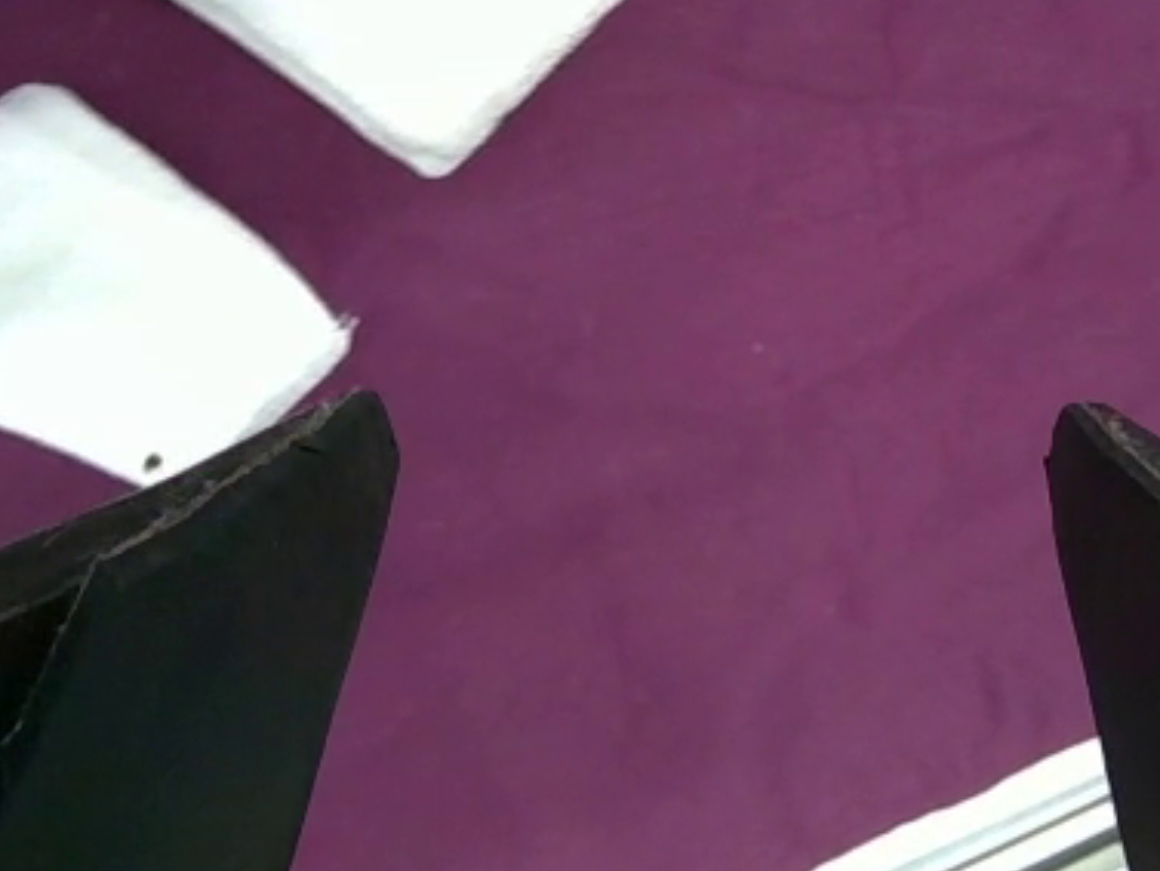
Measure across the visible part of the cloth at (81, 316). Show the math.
Physical size ~ 5.2 cm
Edges: (14, 432), (166, 171)
Size in pixels = sqrt((166 - 14)**2 + (432 - 171)**2) = 302 px
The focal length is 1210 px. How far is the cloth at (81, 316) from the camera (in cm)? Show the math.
Depth = focal length * physical size / size in pixels = 1210 * 5.2 / 302 = 20.8 cm
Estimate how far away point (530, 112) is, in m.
0.225
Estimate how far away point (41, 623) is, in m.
0.080
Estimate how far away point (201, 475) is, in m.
0.113
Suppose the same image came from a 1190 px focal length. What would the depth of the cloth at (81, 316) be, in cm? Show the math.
Depth = focal length * physical size / size in pixels = 1190 * 5.2 / 302 = 20.5 cm
